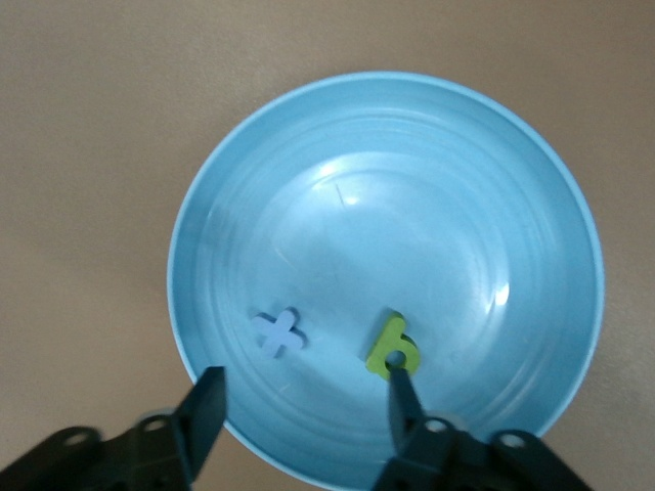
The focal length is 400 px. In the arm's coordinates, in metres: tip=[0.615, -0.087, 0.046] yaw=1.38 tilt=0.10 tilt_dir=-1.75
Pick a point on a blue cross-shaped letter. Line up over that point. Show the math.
Blue cross-shaped letter: at (278, 332)
Going straight down, the gripper lands at: (320, 360)
Error right in the image ≈ -0.022 m
Error up in the image ≈ 0.014 m
Image right, in the arm's axes = (cos(yaw), sin(yaw)) = (cos(1.38), sin(1.38)) = (0.190, 0.982)
Image up, in the arm's axes = (-sin(yaw), cos(yaw)) = (-0.982, 0.190)
Move = error right * image right + error up * image up = -0.022 * (0.190, 0.982) + 0.014 * (-0.982, 0.190) = (-0.018, -0.019) m
Target = tip + move = (0.615, -0.087) + (-0.018, -0.019) = (0.597, -0.106) m
Distance to move = sqrt((-0.018)^2 + (-0.019)^2) = 0.026 m
Lined up before moving (within 0.02 m)? 0.026 >= 0.02, so no
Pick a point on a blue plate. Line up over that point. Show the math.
Blue plate: at (379, 193)
Going straight down, the gripper lands at: (320, 360)
Error right in the image ≈ 0.031 m
Error up in the image ≈ 0.086 m
Image right, in the arm's axes = (cos(yaw), sin(yaw)) = (cos(1.38), sin(1.38)) = (0.190, 0.982)
Image up, in the arm's axes = (-sin(yaw), cos(yaw)) = (-0.982, 0.190)
Move = error right * image right + error up * image up = 0.031 * (0.190, 0.982) + 0.086 * (-0.982, 0.190) = (-0.079, 0.047) m
Target = tip + move = (0.615, -0.087) + (-0.079, 0.047) = (0.536, -0.040) m
Distance to move = sqrt((-0.079)^2 + 0.047^2) = 0.092 m
Lined up before moving (within 0.02 m)? 0.092 >= 0.02, so no
